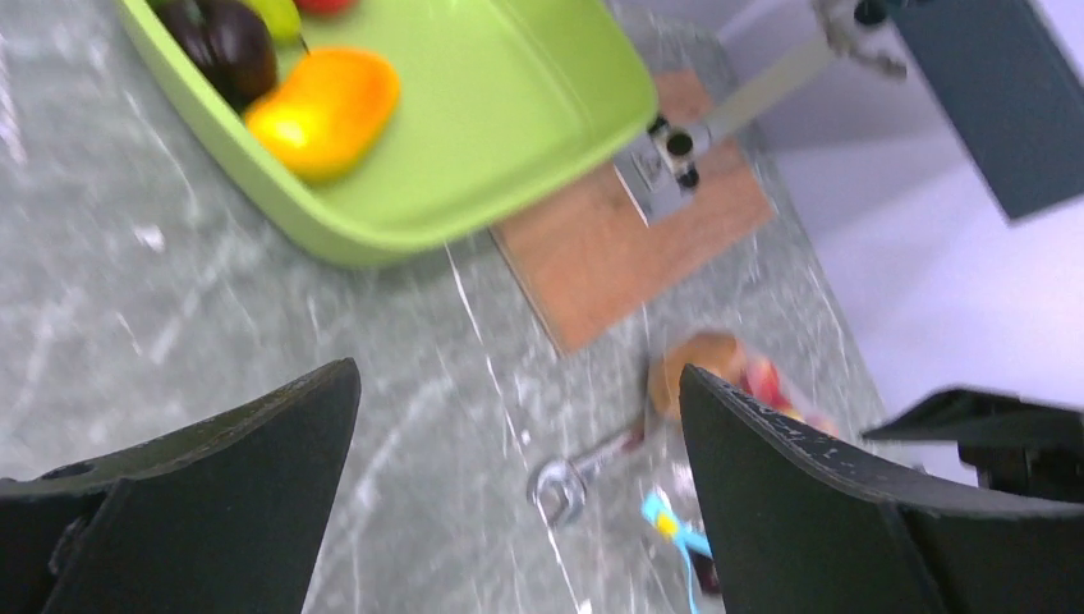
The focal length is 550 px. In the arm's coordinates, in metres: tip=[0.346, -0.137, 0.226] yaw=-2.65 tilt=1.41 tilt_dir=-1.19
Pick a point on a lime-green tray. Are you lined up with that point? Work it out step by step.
Lime-green tray: at (528, 88)
Spot straight below the gripper: (308, 488)
Gap right in the image ≈ 0.112 m
Gap up in the image ≈ 0.361 m
Image right, in the arm's axes = (cos(yaw), sin(yaw)) = (cos(-2.65), sin(-2.65)) = (-0.882, -0.472)
Image up, in the arm's axes = (-sin(yaw), cos(yaw)) = (0.472, -0.882)
Move = gap right × image right + gap up × image up = 0.112 × (-0.882, -0.472) + 0.361 × (0.472, -0.882) = (0.072, -0.371) m
New position = tip + move = (0.346, -0.137) + (0.072, -0.371) = (0.418, -0.508) m
Distance to move = √(0.072² + (-0.371)²) = 0.378 m
Lined up (within 0.02 m)? 0.378 ≥ 0.02, so no
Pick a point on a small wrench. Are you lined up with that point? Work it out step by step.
Small wrench: at (559, 482)
Spot straight below the gripper: (308, 488)
Gap right in the image ≈ 0.170 m
Gap up in the image ≈ 0.023 m
Image right, in the arm's axes = (cos(yaw), sin(yaw)) = (cos(-2.65), sin(-2.65)) = (-0.882, -0.472)
Image up, in the arm's axes = (-sin(yaw), cos(yaw)) = (0.472, -0.882)
Move = gap right × image right + gap up × image up = 0.170 × (-0.882, -0.472) + 0.023 × (0.472, -0.882) = (-0.139, -0.101) m
New position = tip + move = (0.346, -0.137) + (-0.139, -0.101) = (0.207, -0.238) m
Distance to move = √((-0.139)² + (-0.101)²) = 0.172 m
Lined up (within 0.02 m)? 0.172 ≥ 0.02, so no
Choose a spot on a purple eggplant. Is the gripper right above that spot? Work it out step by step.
Purple eggplant: at (220, 32)
Spot straight below the gripper: (308, 488)
Gap right in the image ≈ -0.110 m
Gap up in the image ≈ 0.205 m
Image right, in the arm's axes = (cos(yaw), sin(yaw)) = (cos(-2.65), sin(-2.65)) = (-0.882, -0.472)
Image up, in the arm's axes = (-sin(yaw), cos(yaw)) = (0.472, -0.882)
Move = gap right × image right + gap up × image up = -0.110 × (-0.882, -0.472) + 0.205 × (0.472, -0.882) = (0.194, -0.129) m
New position = tip + move = (0.346, -0.137) + (0.194, -0.129) = (0.540, -0.266) m
Distance to move = √(0.194² + (-0.129)²) = 0.233 m
Lined up (within 0.02 m)? 0.233 ≥ 0.02, so no
